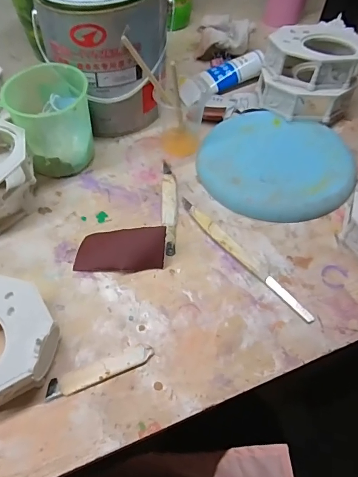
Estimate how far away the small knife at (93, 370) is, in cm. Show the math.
Edges: (45, 394), (153, 350)
Real span parallel to the image plane ≈ 10.7 cm
Span in the image = √((153 - 45)² + (394 - 350)²) = 117 px
Focal length ≈ 370 px
Distance from the camera = focal length × real span / span in the image = 370 × 10.7 / 117 = 33.8 cm
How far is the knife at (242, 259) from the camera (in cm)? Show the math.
Edges: (181, 201), (312, 322)
Real span parallel to the image plane ≈ 18.6 cm
Span in the image = √((312 - 181)² + (322 - 201)²) = 178 px
Distance from the camera = focal length × real span / span in the image = 370 × 18.6 / 178 = 38.7 cm
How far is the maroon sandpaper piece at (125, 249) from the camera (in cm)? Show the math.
Edges: (75, 256), (165, 247)
Real span parallel to the image plane ≈ 9.7 cm
Span in the image = √((165 - 75)² + (256 - 247)²) = 90 px
Distance from the camera = focal length × real span / span in the image = 370 × 9.7 / 90 = 39.9 cm
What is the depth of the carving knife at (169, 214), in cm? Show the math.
Edges: (169, 164), (169, 257)
Real span parallel to the image plane ≈ 10.9 cm
Span in the image = 257 - 164 = 93 px
Distance from the camera = focal length × real span / span in the image = 370 × 10.9 / 93 = 43.4 cm
